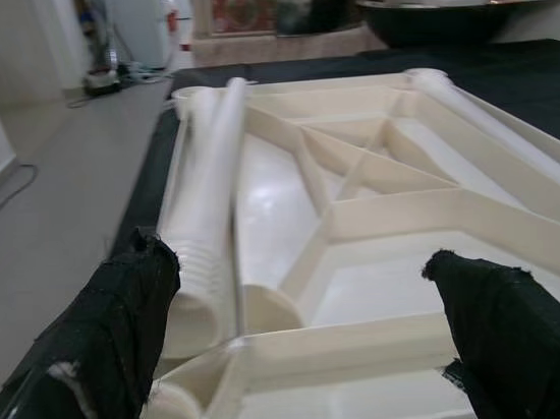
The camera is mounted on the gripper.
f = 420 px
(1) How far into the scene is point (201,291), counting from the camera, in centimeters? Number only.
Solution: 18.6
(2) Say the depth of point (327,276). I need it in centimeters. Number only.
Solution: 27.5
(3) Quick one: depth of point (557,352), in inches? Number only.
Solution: 2.5
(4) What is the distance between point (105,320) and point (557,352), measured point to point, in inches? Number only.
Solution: 2.8
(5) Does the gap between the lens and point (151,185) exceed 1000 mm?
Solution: no
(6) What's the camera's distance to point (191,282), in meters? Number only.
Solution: 0.188
